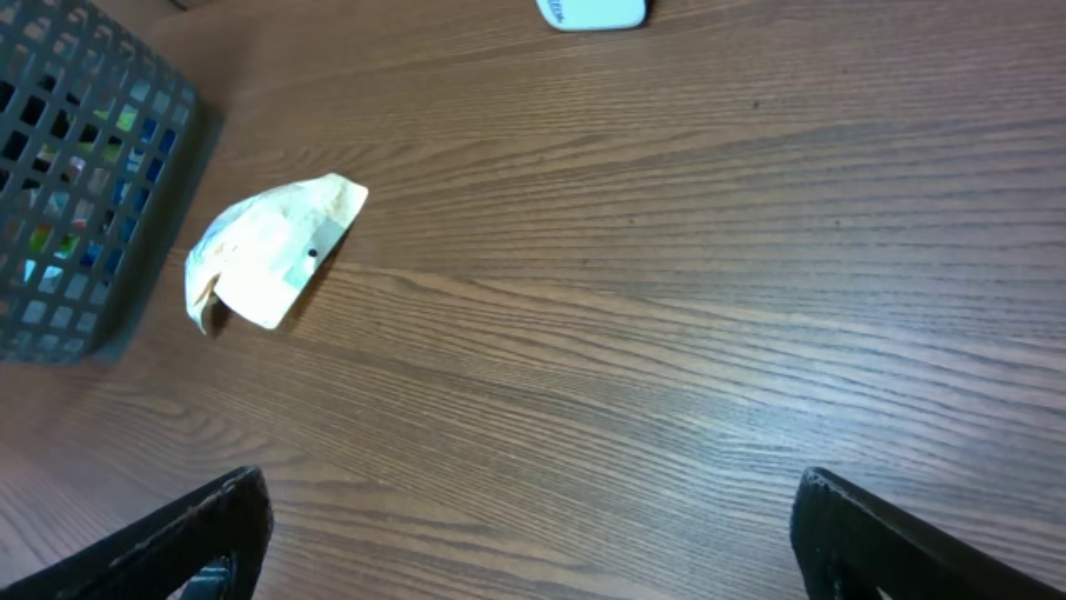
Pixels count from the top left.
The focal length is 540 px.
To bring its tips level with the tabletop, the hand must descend 23.6 cm.
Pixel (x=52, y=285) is 10.5 cm above the tabletop.
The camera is 32.6 cm above the tabletop.
